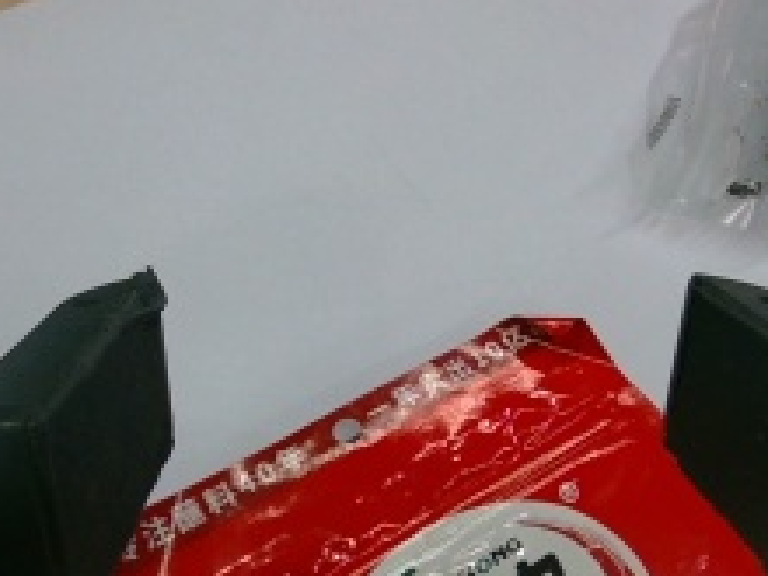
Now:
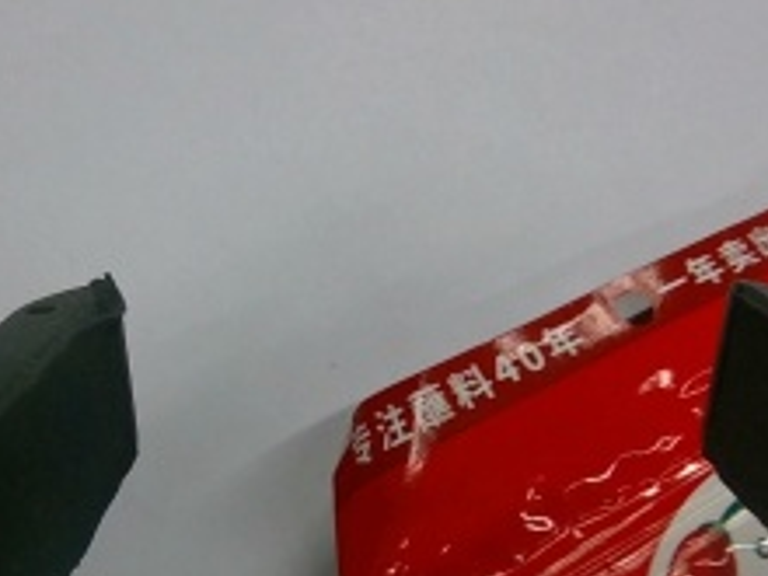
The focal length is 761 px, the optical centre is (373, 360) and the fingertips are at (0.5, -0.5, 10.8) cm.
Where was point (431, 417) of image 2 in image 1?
[188, 522]
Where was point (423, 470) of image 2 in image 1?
[175, 564]
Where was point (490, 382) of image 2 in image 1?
[234, 493]
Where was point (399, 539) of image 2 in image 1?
out of view
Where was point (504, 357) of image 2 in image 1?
[246, 474]
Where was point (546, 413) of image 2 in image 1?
[271, 516]
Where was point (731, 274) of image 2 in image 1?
[425, 396]
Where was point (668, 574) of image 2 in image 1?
out of view
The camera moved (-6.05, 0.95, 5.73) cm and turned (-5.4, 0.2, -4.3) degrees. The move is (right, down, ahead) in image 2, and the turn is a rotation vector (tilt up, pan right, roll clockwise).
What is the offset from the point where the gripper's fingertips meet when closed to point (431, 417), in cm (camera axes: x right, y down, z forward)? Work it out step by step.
In image 1: (188, 522)
Lens distortion: small
With the camera's turn undone = (188, 522) rotated by (5.4, -0.2, 4.3) degrees = (179, 434)
Shift in x = 179 - 431 = -252 px
Pixels from centre = 179 - 373 = -194 px
Depth = (focal length · move right - pixels from centre · move ahead) / shift = (761 · (-6.05) - (-194) · 5.73) / (-252) = (-4604.05 - (-1111.62)) / (-252) = -3492.43 / (-252) = 13.9 cm
Right of the camera = (x - centre x) · depth / focal length = (431 - 373) · 13.9 / 761 = 1.1 cm
Down from the camera = (y - centre y) · depth / focal length = (417 - 360) · 13.9 / 761 = 1.0 cm
From the fingertips = (right, down, depth) - fingertips = (1.1, 1.0, 13.9) - (0.5, -0.5, 10.8) = (0.6, 1.5, 3.1) cm
Between the fingers? no
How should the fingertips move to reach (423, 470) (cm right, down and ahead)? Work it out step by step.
In image 1: (175, 564)
Lens distortion: small
With the camera's turn undone = (175, 564) rotated by (5.4, -0.2, 4.3) degrees = (164, 474)
Shift in x = 164 - 423 = -259 px
Pixels from centre = 164 - 373 = -209 px
Depth = (focal length · move right - pixels from centre · move ahead) / shift = (761 · (-6.05) - (-209) · 5.73) / (-259) = (-4604.05 - (-1197.57)) / (-259) = -3406.48 / (-259) = 13.2 cm
Right of the camera = (x - centre x) · depth / focal length = (423 - 373) · 13.2 / 761 = 0.9 cm
Down from the camera = (y - centre y) · depth / focal length = (470 - 360) · 13.2 / 761 = 1.9 cm
From the fingertips = (right, down, depth) - fingertips = (0.9, 1.9, 13.2) - (0.5, -0.5, 10.8) = (0.4, 2.4, 2.4) cm
Between the fingers? no
